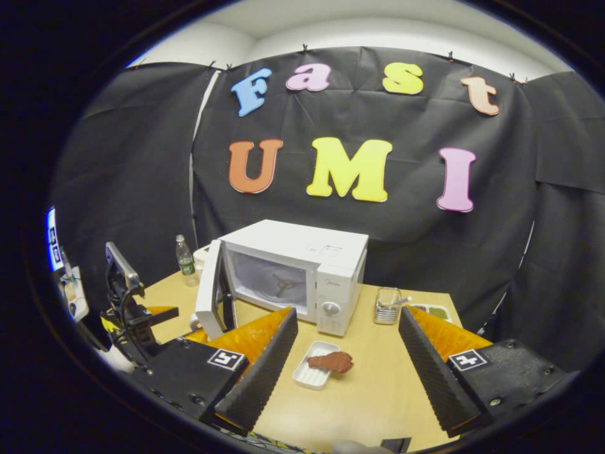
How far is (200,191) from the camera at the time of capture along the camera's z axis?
3.663 feet

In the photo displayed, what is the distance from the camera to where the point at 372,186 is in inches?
31.79

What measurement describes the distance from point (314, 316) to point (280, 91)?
1158 millimetres

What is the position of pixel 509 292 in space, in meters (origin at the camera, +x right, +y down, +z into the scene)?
(0.983, 0.370, 0.531)

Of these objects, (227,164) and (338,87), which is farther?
(227,164)

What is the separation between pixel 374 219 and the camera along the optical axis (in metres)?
0.821

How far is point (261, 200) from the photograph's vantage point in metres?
1.006

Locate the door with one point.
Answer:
(209,290)

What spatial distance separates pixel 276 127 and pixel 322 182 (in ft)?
1.350

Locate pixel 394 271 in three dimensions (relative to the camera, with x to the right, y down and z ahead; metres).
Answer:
(0.408, 0.229, 0.817)

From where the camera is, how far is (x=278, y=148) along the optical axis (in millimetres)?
914

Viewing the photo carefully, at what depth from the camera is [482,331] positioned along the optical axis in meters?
0.644

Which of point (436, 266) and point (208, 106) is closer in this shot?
point (436, 266)

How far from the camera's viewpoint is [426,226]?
71.5cm

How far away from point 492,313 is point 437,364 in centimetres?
116.2

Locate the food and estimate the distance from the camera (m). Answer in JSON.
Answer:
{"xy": [331, 361], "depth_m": 0.330}

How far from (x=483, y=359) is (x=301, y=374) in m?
0.451

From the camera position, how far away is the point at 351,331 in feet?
1.661
